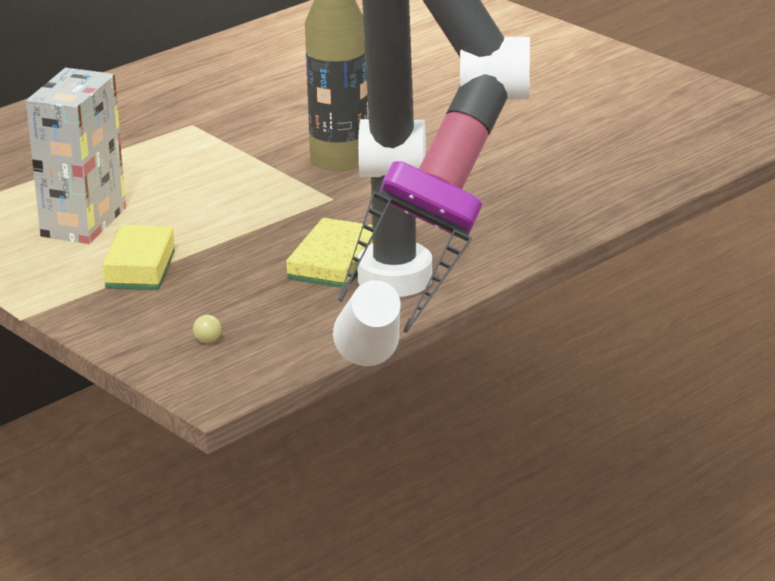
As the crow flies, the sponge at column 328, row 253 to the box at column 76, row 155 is 0.32 m.
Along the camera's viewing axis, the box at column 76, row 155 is 2.60 m out.
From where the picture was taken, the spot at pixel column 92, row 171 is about 2.63 m away.
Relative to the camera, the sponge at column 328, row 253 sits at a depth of 2.57 m.
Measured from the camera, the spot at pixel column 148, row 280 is 2.54 m away.
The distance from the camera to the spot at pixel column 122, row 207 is 2.72 m.
